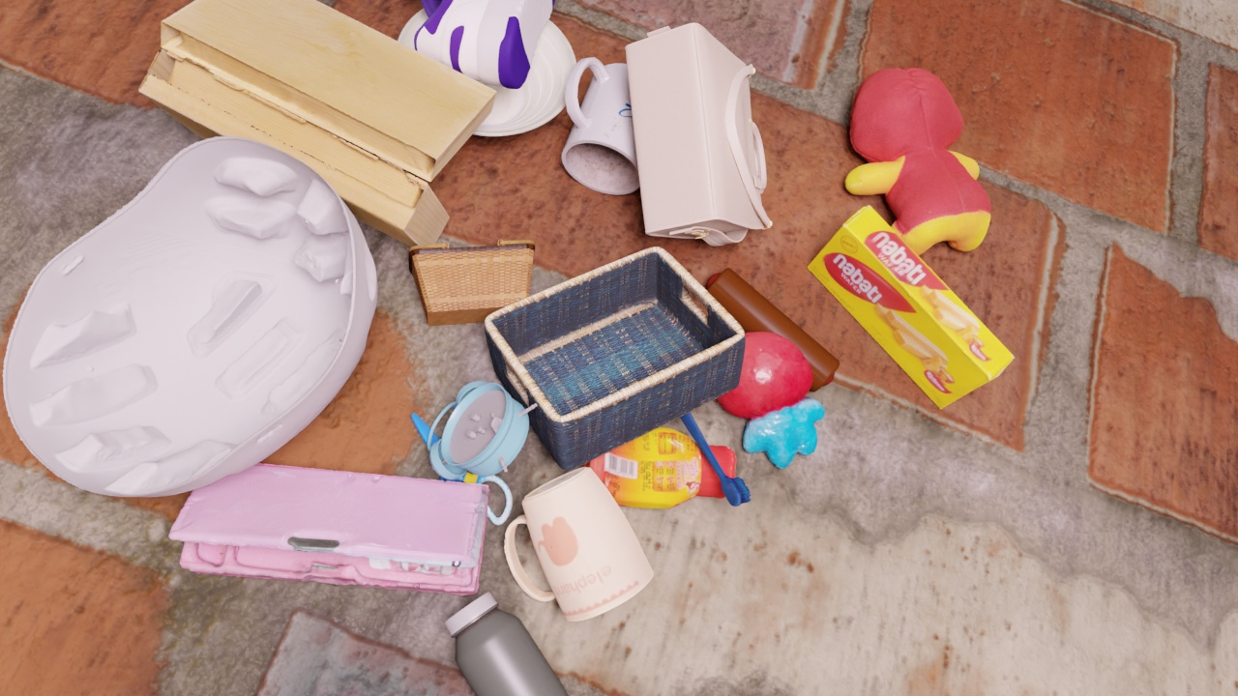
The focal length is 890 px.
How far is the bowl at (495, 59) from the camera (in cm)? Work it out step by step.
Edge pixels: (398, 41), (568, 41)
Physical size ≈ 16.9 cm
Size in pixels = 568 - 398 = 170 px
Distance from the camera = focal length × physical size / size in pixels = 890 × 16.9 / 170 = 88.5 cm
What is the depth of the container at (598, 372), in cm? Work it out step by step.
Edge pixels: (514, 397), (714, 298)
Physical size ≈ 19.6 cm
Size in pixels = √((714 - 514)² + (397 - 298)²) = 223 px
Distance from the camera = focal length × physical size / size in pixels = 890 × 19.6 / 223 = 78.2 cm
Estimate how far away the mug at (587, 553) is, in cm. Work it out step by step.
Edge pixels: (536, 487), (606, 612)
Physical size ≈ 11.8 cm
Size in pixels = √((606 - 536)² + (612 - 487)²) = 143 px
Distance from the camera = focal length × physical size / size in pixels = 890 × 11.8 / 143 = 73.4 cm
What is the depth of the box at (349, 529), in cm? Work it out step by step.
Edge pixels: (177, 515), (483, 541)
Physical size ≈ 24.1 cm
Size in pixels = √((483 - 177)² + (541 - 515)²) = 307 px
Distance from the camera = focal length × physical size / size in pixels = 890 × 24.1 / 307 = 69.9 cm
